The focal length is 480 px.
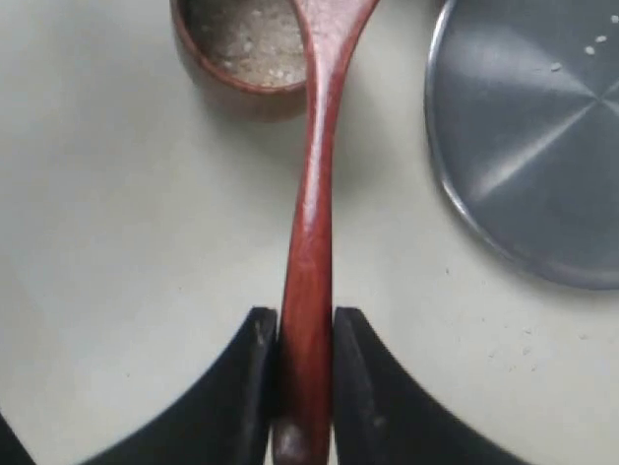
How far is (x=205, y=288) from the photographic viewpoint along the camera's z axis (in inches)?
9.70

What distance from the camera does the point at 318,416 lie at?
0.11 metres

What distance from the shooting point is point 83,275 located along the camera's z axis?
0.24 meters

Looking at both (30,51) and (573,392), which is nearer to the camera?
(30,51)

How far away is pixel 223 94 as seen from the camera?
0.17 meters

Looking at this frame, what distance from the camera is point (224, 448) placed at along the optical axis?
0.06 meters

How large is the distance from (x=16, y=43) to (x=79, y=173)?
65mm

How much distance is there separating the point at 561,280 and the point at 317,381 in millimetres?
195

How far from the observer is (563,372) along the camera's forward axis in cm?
27.7

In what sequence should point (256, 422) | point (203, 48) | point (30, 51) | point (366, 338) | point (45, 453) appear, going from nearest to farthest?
point (256, 422), point (366, 338), point (203, 48), point (30, 51), point (45, 453)

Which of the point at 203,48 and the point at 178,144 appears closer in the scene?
the point at 203,48

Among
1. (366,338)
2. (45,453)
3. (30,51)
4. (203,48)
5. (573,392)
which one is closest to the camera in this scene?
(366,338)

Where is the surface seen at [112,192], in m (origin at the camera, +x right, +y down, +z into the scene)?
(-0.095, -0.019, 0.236)

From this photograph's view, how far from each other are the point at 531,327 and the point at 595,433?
3.01 inches

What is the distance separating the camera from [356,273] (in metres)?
0.26

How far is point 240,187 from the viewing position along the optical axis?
243 mm

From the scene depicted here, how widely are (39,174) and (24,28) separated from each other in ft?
0.22

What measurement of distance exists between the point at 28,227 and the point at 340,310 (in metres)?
0.19

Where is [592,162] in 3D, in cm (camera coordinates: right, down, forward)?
(15.1, -3.8, 26.0)

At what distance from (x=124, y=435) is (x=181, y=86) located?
6.93 inches

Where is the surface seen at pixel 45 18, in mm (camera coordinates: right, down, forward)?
(-122, -100, 224)

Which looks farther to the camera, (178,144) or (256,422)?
(178,144)

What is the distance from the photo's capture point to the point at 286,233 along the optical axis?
0.25m
